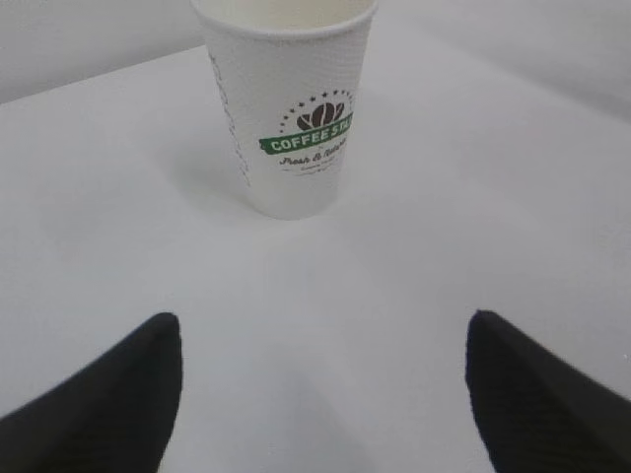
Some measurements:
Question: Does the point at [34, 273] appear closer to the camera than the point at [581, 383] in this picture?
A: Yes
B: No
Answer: B: No

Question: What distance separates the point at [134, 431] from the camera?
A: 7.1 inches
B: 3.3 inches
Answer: B: 3.3 inches

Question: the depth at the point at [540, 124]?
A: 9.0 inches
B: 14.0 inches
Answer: B: 14.0 inches

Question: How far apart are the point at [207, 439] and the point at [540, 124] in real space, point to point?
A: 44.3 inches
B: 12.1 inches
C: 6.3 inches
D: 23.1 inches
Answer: B: 12.1 inches

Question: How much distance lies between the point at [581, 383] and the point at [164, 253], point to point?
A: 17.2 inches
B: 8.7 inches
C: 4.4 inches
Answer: B: 8.7 inches

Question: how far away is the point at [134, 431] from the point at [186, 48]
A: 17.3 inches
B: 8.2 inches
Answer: A: 17.3 inches

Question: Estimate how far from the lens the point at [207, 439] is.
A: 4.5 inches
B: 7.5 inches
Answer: B: 7.5 inches

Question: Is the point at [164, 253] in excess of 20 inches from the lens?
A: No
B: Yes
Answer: A: No

